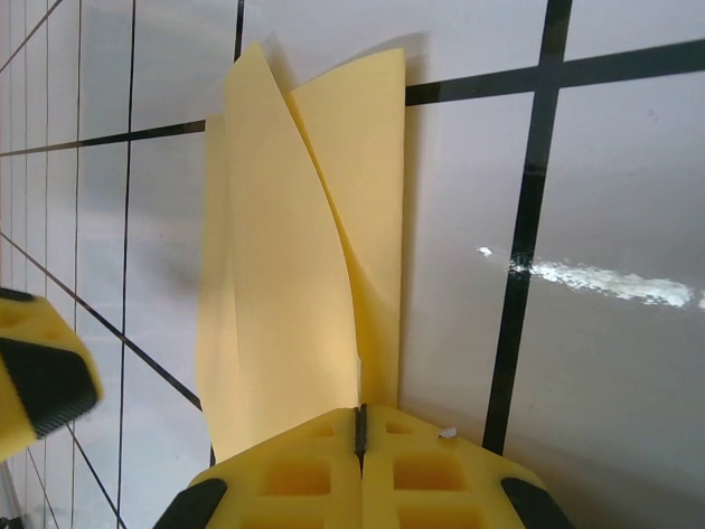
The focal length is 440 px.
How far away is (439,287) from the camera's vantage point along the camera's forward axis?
0.279ft

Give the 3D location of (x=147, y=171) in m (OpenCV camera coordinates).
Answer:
(-0.090, -0.041, 0.194)

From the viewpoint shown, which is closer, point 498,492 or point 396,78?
point 498,492

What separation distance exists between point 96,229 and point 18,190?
302 millimetres

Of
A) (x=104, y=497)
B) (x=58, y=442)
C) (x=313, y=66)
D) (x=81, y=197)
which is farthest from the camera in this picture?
(x=58, y=442)

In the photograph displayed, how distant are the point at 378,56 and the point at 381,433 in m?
0.074

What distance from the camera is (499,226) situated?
76 mm

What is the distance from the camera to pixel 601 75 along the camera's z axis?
0.064 metres

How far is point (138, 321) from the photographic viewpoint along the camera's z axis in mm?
206

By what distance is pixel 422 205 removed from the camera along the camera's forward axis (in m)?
0.088

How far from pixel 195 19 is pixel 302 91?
80mm

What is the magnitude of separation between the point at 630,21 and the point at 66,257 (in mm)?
349

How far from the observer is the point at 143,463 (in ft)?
0.672

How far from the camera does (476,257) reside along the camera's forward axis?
7.9 cm

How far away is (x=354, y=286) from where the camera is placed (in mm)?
98

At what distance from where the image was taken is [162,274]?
0.184m

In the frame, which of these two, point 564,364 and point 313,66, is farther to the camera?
point 313,66

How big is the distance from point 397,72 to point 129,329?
18.8 cm

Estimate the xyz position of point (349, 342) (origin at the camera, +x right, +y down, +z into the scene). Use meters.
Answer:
(-0.001, 0.017, 0.098)

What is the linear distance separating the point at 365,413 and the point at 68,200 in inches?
11.91

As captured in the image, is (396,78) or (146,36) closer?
(396,78)

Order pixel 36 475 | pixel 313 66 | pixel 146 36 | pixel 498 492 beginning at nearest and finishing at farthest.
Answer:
pixel 498 492
pixel 313 66
pixel 146 36
pixel 36 475

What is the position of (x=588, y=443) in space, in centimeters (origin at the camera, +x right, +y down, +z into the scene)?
(3.6, 2.7, 6.6)
